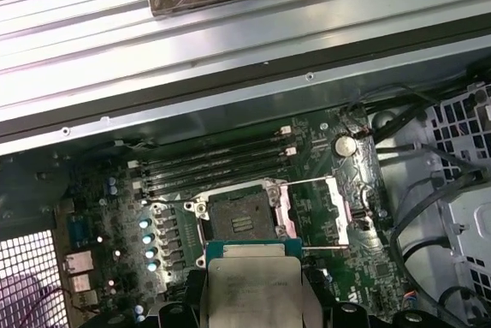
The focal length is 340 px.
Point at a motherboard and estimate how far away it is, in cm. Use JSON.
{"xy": [140, 216], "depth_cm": 33.0}
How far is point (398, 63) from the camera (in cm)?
18.6
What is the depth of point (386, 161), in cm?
34.4
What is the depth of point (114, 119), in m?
0.19
